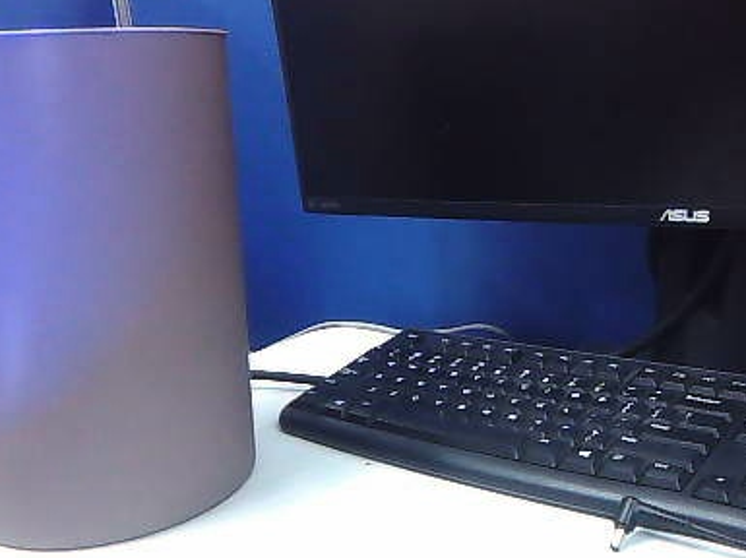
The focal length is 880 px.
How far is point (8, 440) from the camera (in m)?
0.444
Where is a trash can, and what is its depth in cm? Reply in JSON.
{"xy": [82, 283], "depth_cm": 42.0}
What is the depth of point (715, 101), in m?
0.485
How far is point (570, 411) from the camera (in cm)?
53.6
